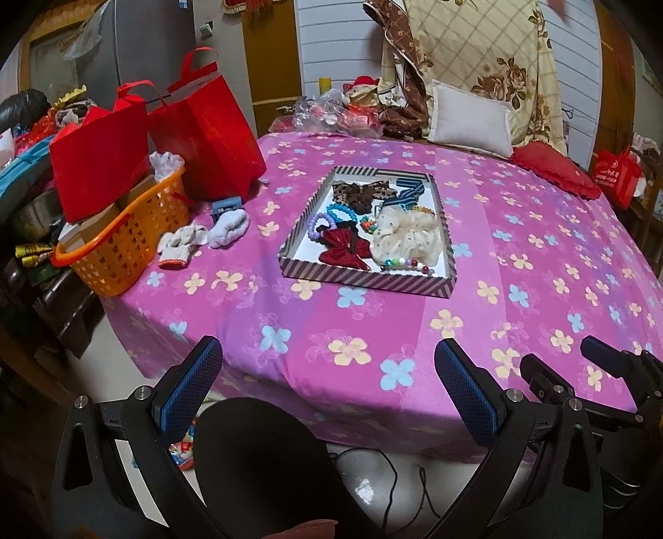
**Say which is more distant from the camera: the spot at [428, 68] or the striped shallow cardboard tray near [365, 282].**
The spot at [428, 68].

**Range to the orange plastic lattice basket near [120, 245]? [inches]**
12.2 in.

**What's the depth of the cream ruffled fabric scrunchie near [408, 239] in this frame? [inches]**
13.1 in.

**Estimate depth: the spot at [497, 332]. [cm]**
25.5 cm.

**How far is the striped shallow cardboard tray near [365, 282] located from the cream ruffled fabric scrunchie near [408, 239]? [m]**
0.088 m.

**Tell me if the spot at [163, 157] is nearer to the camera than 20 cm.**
No.

